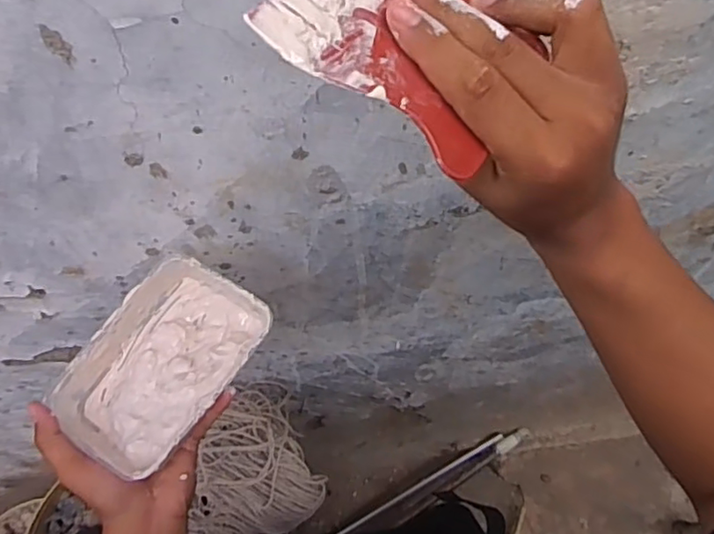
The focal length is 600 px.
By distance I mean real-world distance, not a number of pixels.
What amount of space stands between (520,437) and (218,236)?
112.4 cm

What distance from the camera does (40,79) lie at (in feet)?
1.195

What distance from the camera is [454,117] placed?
0.817 feet

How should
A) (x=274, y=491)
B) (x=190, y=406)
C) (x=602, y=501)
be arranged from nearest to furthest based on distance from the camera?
(x=190, y=406), (x=274, y=491), (x=602, y=501)

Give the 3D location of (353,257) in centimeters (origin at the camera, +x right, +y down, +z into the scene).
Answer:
(-0.4, -0.9, 60.8)

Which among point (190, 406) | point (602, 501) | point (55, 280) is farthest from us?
point (602, 501)

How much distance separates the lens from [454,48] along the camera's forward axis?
9.37 inches

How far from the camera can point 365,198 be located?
1.701 ft

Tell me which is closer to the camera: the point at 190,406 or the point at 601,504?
the point at 190,406

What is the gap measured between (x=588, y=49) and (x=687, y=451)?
258 millimetres

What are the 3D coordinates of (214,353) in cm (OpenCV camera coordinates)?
(-11.8, 7.2, 49.6)

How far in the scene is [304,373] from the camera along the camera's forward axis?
88.4 centimetres

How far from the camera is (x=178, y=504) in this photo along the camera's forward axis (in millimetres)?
473

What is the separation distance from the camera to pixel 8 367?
74.5cm

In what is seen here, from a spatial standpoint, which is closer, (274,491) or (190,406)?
(190,406)

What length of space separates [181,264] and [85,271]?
0.111 meters

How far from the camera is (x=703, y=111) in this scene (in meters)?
0.480

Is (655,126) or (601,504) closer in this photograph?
(655,126)

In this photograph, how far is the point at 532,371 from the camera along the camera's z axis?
102.2 centimetres

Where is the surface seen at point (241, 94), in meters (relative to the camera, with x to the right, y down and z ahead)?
(-0.077, -0.115, 0.398)

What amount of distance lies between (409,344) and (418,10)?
637 mm

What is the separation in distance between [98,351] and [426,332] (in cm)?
43.5

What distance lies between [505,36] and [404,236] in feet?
1.143
